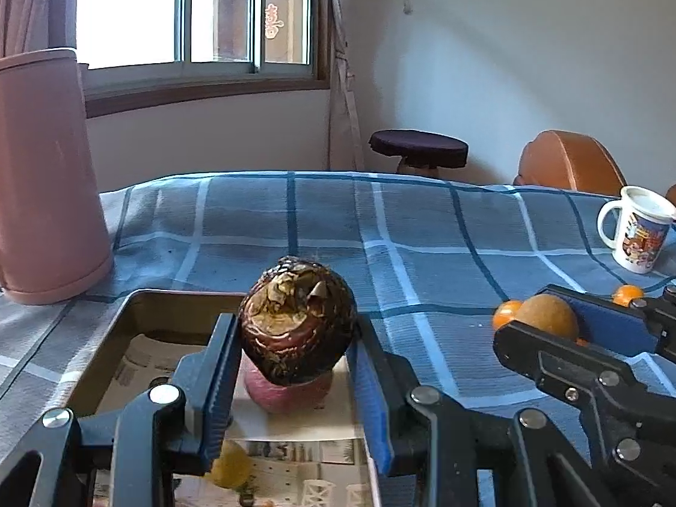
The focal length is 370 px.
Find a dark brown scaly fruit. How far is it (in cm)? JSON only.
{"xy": [298, 321], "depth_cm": 10.3}
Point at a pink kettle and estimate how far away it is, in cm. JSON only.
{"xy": [27, 174], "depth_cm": 26.1}
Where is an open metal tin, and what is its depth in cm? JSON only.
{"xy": [143, 313], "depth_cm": 24.8}
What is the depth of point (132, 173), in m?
1.211
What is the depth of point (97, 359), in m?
0.183
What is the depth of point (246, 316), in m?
0.111
